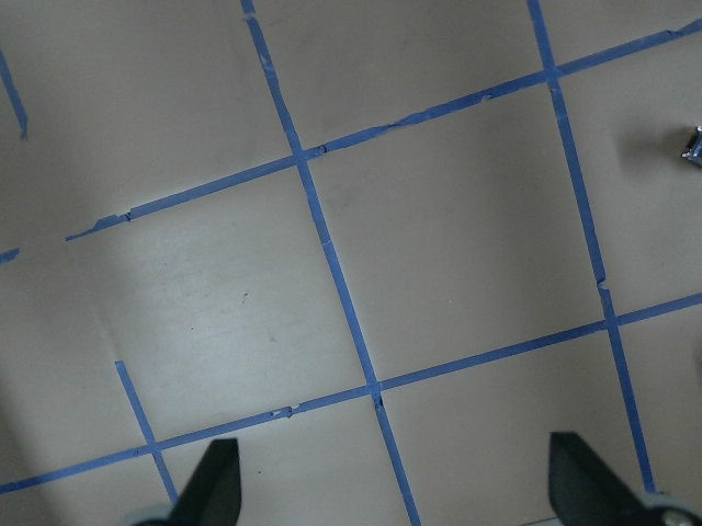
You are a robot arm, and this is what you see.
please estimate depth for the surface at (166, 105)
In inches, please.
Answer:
The camera is 18.7 in from the surface at (166, 105).
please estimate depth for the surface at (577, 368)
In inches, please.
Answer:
The camera is 19.6 in from the surface at (577, 368).
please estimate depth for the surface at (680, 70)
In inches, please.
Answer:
The camera is 17.4 in from the surface at (680, 70).
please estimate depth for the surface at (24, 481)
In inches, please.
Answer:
The camera is 22.1 in from the surface at (24, 481).
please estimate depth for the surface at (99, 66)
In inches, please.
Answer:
The camera is 18.6 in from the surface at (99, 66).
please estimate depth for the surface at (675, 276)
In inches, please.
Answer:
The camera is 18.7 in from the surface at (675, 276).
